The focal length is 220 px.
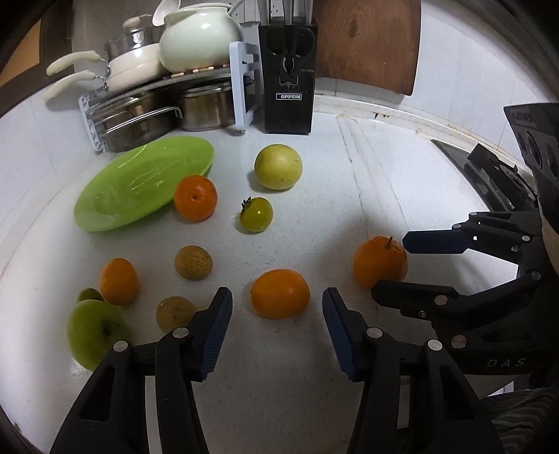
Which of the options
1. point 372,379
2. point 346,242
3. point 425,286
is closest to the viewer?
point 372,379

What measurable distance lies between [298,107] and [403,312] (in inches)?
13.18

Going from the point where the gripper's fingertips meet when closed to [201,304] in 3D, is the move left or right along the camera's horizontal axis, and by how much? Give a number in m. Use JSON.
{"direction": "left", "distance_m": 0.054}

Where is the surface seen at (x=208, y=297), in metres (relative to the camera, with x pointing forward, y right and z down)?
(0.146, -0.050, 0.044)

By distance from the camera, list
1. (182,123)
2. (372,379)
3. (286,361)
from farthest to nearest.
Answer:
(182,123), (286,361), (372,379)

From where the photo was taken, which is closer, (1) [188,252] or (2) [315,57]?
(1) [188,252]

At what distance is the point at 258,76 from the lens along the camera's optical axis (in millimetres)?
368

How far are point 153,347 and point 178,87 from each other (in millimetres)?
497

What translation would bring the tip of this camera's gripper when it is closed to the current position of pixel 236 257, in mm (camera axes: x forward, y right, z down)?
(40, -33, -18)

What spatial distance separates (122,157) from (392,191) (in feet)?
1.399

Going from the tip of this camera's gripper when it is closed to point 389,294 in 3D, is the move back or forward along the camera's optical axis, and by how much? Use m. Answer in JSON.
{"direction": "back", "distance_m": 0.018}

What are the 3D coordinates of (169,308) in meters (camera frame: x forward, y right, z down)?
(0.114, -0.066, 0.044)

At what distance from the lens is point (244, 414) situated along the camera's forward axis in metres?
0.093

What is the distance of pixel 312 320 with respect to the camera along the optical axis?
0.135m

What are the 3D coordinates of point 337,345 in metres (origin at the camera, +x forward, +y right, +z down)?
(0.086, 0.027, 0.049)

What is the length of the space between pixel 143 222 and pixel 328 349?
214 millimetres

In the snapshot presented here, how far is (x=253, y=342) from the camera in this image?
12.5 cm

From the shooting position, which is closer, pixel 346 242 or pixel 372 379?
pixel 372 379

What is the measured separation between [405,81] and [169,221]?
0.548 metres

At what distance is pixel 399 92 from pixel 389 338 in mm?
537

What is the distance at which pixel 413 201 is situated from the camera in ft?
0.731

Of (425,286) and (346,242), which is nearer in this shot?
(425,286)

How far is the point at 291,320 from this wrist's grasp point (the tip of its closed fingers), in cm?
2.3

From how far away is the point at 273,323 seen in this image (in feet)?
0.440

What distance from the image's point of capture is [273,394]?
0.334ft

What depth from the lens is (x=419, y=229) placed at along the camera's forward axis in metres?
0.191

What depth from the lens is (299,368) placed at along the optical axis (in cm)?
11.3
